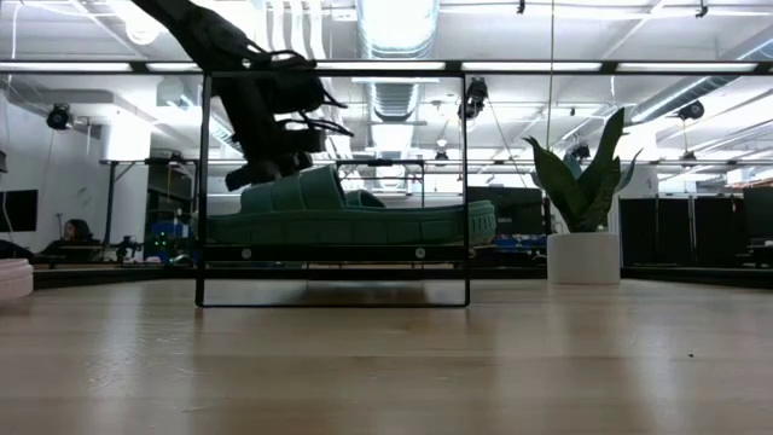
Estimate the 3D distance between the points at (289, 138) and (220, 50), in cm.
13.3
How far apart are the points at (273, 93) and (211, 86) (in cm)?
7.7
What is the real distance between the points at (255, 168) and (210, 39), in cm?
17.6
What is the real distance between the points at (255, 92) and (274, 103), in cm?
3.8
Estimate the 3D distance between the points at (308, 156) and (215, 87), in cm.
16.0
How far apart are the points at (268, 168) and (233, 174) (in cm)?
4.2
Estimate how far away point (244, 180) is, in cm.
45.7
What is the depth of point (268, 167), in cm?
45.4
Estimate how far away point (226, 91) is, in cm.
50.1
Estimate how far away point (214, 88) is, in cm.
49.4
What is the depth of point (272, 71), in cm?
52.7
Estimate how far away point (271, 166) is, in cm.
45.7
